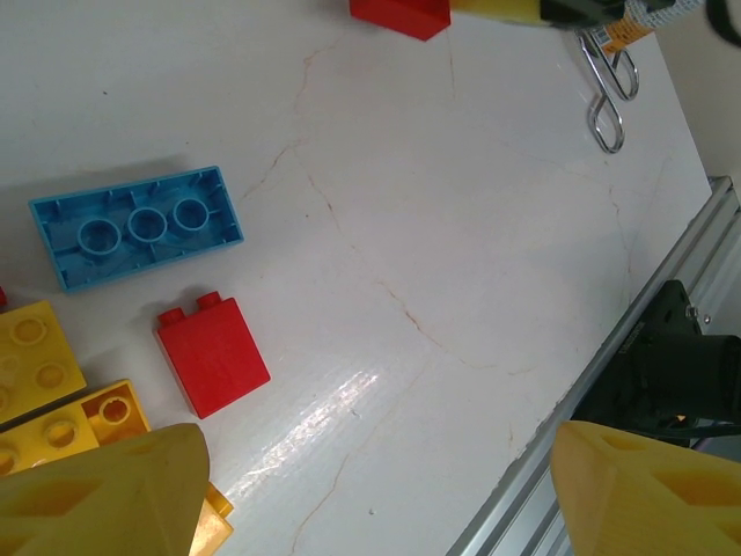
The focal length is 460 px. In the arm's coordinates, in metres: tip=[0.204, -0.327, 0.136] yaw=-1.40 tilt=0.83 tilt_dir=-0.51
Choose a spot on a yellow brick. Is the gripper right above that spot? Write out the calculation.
Yellow brick: pixel (39, 371)
Going straight down, the gripper lands at: (229, 405)
Error right in the picture ≈ -0.062 m
Error up in the picture ≈ 0.015 m
Picture right, in the arm's axes = (cos(yaw), sin(yaw)) = (cos(-1.40), sin(-1.40)) = (0.170, -0.985)
Picture up, in the arm's axes = (-sin(yaw), cos(yaw)) = (0.985, 0.170)
Move = error right * picture right + error up * picture up = -0.062 * (0.170, -0.985) + 0.015 * (0.985, 0.170) = (0.004, 0.064) m
New position = tip + move = (0.204, -0.327) + (0.004, 0.064) = (0.208, -0.263) m
Length of the move = sqrt(0.004^2 + 0.064^2) = 0.064 m
Lined up (within 0.02 m)? 0.064 >= 0.02, so no
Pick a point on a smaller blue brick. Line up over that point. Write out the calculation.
Smaller blue brick: pixel (107, 234)
Going straight down, the gripper lands at: (229, 405)
Error right in the picture ≈ -0.047 m
Error up in the picture ≈ 0.062 m
Picture right, in the arm's axes = (cos(yaw), sin(yaw)) = (cos(-1.40), sin(-1.40)) = (0.170, -0.985)
Picture up, in the arm's axes = (-sin(yaw), cos(yaw)) = (0.985, 0.170)
Move = error right * picture right + error up * picture up = -0.047 * (0.170, -0.985) + 0.062 * (0.985, 0.170) = (0.053, 0.057) m
New position = tip + move = (0.204, -0.327) + (0.053, 0.057) = (0.257, -0.270) m
Length of the move = sqrt(0.053^2 + 0.057^2) = 0.078 m
Lined up before the move (within 0.02 m)? 0.078 >= 0.02, so no
